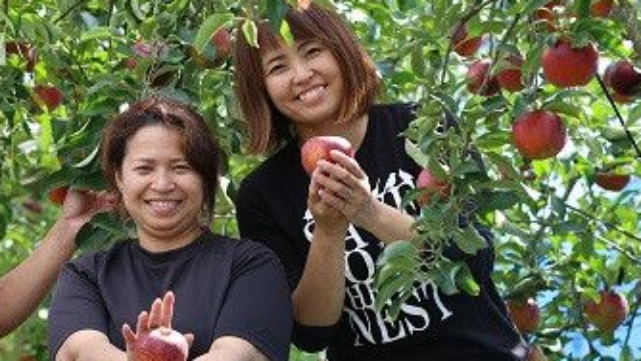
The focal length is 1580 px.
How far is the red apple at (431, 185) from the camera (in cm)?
246.3
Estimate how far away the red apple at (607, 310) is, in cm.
390.8
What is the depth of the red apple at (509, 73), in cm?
309.8
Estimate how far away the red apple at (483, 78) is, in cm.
324.8
